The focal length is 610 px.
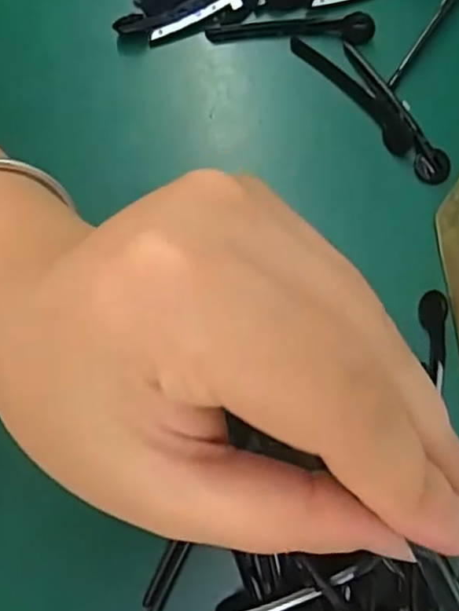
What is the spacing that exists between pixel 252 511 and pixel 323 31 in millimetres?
222

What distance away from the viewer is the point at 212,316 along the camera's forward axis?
0.097 metres

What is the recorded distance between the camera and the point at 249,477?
0.126 metres

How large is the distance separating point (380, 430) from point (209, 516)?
0.043 meters

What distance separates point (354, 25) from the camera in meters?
0.261

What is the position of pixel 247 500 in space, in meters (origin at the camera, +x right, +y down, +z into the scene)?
(0.004, 0.039, 0.124)

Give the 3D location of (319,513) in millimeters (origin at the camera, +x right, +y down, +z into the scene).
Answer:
(19, 42, 125)

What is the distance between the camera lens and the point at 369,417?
0.103 m

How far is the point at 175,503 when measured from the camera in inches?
4.90

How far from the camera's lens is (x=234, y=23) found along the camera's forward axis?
27.4cm

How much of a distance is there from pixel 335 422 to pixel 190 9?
232 millimetres

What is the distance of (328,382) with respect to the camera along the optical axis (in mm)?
101

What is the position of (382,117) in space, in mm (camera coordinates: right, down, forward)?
(66, -81, 254)

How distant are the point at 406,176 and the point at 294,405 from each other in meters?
0.184

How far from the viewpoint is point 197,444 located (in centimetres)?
12.6

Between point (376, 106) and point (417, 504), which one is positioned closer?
point (417, 504)

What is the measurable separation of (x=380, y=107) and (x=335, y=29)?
0.145 ft

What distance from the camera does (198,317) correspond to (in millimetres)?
98

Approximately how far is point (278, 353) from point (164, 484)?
0.042 m
